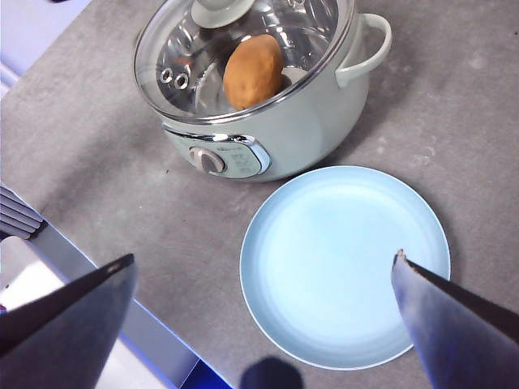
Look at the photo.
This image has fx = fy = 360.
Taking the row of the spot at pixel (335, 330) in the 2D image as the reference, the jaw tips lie above it.
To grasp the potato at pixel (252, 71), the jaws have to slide left.
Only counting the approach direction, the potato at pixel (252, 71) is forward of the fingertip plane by 29.8 centimeters.
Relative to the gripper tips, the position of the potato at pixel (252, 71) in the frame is higher.
